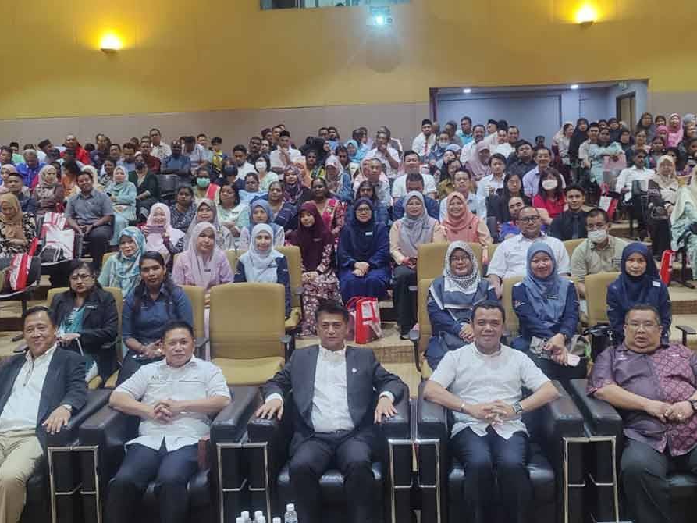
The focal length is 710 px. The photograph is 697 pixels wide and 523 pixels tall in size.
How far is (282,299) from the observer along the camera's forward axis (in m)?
4.32

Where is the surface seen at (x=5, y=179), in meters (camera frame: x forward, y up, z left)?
(7.56, 0.86, 3.62)

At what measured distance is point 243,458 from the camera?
10.0 feet

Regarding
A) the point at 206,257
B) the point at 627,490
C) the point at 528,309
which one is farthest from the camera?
the point at 206,257

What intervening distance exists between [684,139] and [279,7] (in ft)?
20.7

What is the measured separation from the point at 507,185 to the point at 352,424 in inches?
150

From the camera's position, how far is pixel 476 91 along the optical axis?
39.6 feet

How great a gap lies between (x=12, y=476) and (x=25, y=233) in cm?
359

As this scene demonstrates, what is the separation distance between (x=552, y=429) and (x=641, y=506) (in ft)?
1.48

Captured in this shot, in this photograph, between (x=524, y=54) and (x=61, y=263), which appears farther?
(x=524, y=54)

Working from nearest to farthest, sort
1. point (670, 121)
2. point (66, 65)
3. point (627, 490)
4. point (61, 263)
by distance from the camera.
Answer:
point (627, 490)
point (61, 263)
point (670, 121)
point (66, 65)

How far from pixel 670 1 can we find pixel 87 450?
1065 cm

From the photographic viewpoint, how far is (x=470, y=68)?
11.0 meters

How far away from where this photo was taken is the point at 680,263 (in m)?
6.35

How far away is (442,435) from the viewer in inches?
117

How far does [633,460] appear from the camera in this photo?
290cm

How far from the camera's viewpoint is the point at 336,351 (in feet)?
11.2

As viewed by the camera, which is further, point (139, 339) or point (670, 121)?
point (670, 121)

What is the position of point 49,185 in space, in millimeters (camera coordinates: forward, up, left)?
(7211, 765, 3006)

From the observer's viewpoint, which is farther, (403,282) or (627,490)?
(403,282)

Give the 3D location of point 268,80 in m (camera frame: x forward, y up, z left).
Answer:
(11.28, 2.86, 1.27)

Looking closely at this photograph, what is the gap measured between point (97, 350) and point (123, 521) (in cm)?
139

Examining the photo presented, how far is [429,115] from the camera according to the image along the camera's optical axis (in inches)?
442
